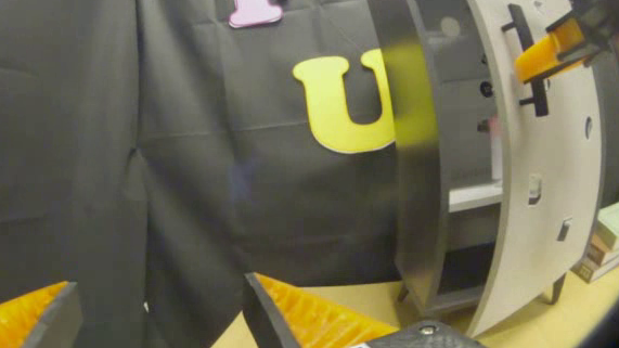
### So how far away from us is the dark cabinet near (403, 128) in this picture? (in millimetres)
819 mm.

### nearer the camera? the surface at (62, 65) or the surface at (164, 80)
The surface at (62, 65).

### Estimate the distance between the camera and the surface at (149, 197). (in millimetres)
1165 mm.

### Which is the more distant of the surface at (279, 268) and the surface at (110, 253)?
The surface at (279, 268).

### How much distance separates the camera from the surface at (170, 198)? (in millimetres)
1162 mm.

